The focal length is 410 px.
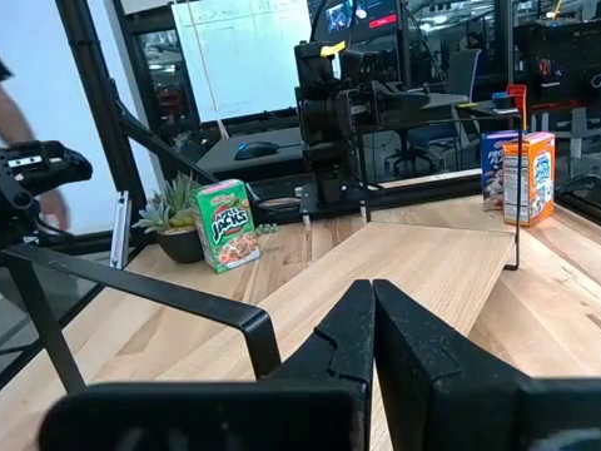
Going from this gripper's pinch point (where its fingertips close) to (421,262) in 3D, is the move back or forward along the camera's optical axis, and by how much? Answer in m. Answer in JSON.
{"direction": "forward", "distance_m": 0.326}

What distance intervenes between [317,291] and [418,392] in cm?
35.6

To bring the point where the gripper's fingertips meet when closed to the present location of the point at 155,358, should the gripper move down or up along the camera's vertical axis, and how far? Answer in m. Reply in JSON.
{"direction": "down", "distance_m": 0.120}

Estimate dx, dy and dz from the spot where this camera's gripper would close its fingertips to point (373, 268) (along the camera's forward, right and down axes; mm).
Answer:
(331, 60, 28)

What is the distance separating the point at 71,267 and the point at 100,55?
0.621 meters

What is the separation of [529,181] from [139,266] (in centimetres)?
62.4

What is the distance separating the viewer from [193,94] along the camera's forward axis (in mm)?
3477

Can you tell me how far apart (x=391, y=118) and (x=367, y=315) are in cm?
52.6

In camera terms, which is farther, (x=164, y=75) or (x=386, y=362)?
(x=164, y=75)

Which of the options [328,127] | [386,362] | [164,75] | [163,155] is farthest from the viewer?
[164,75]

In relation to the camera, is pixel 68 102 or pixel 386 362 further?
pixel 68 102

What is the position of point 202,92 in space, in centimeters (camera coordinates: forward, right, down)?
(341.8, -79.7, -109.5)

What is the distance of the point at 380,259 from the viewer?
1.497 ft

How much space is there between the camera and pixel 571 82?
80.44 inches

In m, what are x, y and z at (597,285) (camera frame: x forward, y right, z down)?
(0.405, 0.319, 0.064)

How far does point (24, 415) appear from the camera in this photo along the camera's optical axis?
1.287ft

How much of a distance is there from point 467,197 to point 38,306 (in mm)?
687

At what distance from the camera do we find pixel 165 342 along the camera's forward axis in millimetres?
464

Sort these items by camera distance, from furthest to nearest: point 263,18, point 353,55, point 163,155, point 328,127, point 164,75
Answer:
1. point 164,75
2. point 263,18
3. point 163,155
4. point 328,127
5. point 353,55

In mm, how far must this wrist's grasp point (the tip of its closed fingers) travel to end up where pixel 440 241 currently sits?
395

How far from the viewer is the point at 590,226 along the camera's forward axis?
1.759 feet

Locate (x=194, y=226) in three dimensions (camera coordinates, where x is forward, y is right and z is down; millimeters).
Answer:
(653, -163, 1)

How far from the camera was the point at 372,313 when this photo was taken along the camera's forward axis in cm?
8.1

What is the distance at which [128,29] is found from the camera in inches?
137.41

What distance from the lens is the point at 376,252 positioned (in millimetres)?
480

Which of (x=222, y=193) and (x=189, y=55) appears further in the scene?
(x=189, y=55)

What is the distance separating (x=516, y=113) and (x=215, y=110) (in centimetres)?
231.8
